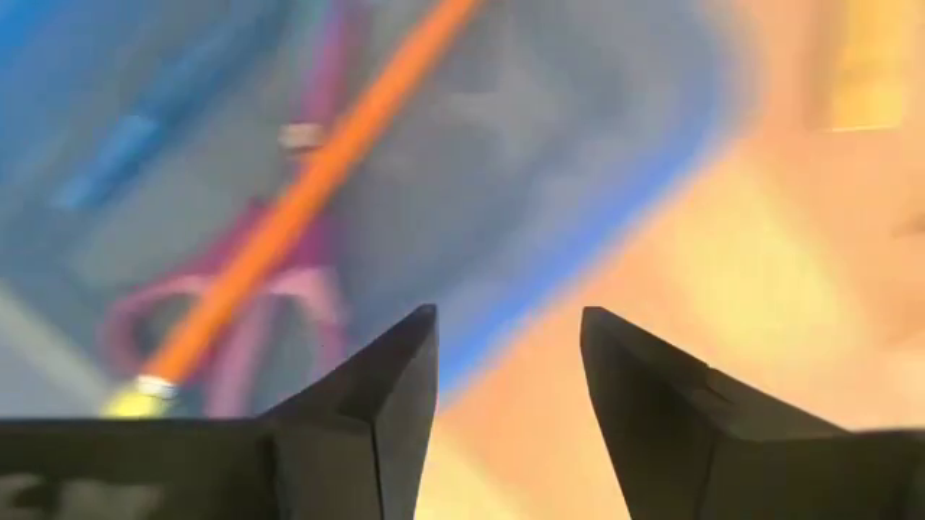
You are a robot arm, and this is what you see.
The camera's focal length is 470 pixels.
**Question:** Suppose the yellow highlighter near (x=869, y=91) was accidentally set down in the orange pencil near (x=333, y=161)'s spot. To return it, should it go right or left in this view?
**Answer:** right

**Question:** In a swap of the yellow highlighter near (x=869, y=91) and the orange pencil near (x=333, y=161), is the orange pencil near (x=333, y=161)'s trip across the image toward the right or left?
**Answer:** right

